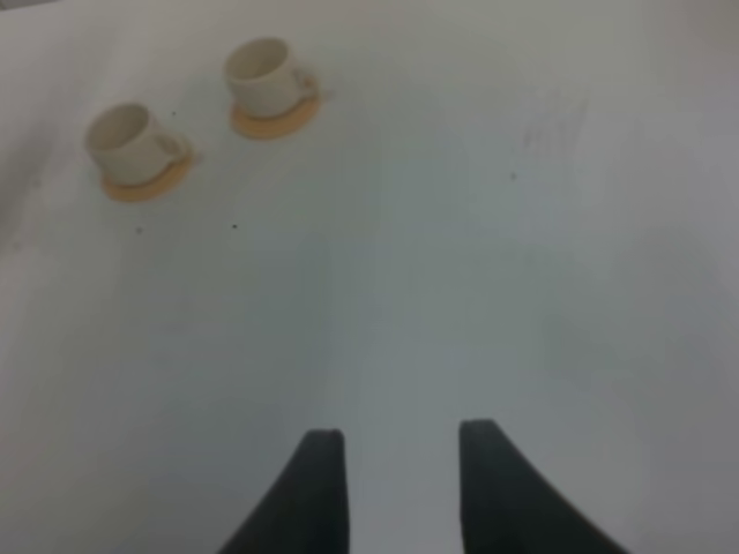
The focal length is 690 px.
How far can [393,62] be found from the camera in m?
0.529

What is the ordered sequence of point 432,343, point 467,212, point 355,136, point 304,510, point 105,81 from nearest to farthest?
point 304,510, point 432,343, point 467,212, point 355,136, point 105,81

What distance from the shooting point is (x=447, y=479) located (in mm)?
323

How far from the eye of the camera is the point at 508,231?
40.4 centimetres

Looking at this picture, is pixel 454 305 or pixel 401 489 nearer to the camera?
pixel 401 489

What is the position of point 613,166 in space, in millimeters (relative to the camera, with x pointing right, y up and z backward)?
(146, 68, -415)

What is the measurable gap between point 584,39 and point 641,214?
168mm

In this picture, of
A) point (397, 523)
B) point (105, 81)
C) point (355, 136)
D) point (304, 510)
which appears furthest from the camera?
point (105, 81)

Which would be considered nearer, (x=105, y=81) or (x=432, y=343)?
(x=432, y=343)

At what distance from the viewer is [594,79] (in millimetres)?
465

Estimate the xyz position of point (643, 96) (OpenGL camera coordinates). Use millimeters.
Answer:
(175, 117, -445)

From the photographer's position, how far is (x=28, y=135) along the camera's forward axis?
586 mm

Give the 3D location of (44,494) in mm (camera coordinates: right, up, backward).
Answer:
(-170, -112, -370)

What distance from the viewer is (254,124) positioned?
1.701ft

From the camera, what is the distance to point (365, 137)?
0.485 metres

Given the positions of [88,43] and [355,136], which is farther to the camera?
[88,43]

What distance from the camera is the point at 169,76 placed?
1.940 feet

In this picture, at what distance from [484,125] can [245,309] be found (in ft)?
0.653

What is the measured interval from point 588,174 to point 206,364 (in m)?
0.250

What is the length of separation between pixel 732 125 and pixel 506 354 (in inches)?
7.94

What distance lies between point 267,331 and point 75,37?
0.437m

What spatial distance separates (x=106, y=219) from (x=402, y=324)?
243 millimetres

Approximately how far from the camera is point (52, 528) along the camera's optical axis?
0.356 metres
